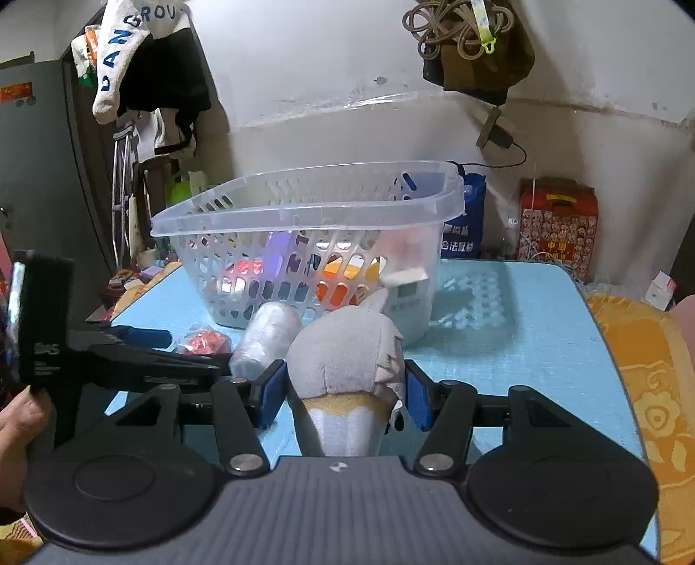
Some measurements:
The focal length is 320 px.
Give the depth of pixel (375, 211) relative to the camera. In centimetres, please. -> 18.6 cm
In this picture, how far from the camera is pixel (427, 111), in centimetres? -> 82.5 cm
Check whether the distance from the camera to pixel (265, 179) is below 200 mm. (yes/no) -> no
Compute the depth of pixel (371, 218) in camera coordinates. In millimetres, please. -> 187 mm
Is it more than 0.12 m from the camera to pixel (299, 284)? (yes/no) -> yes
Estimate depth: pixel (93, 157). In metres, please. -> 1.645 m
